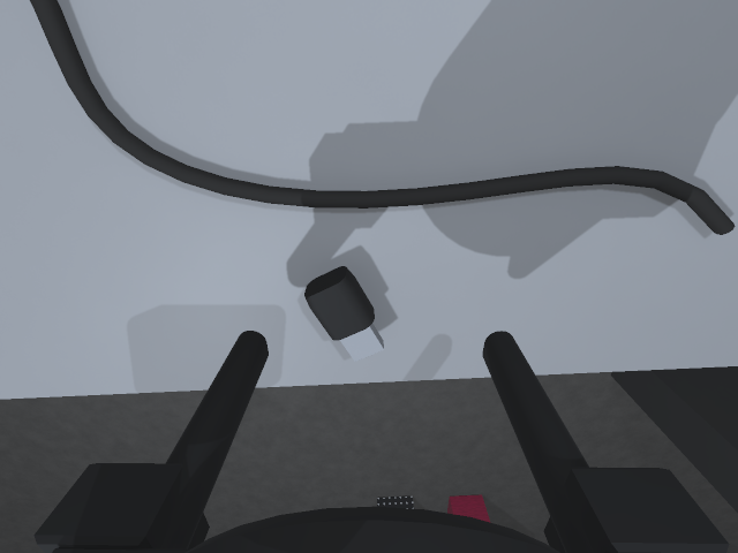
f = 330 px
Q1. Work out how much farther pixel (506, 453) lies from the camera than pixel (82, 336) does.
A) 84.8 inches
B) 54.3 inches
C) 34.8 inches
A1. B

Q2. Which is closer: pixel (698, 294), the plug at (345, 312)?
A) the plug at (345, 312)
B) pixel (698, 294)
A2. A

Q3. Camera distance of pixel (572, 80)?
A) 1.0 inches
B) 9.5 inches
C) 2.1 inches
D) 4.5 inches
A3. D

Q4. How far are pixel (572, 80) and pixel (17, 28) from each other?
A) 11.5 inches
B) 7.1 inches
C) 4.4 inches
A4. B

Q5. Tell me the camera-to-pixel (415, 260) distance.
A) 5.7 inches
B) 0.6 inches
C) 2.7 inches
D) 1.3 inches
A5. A

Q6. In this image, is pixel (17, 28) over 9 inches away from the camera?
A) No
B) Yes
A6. A

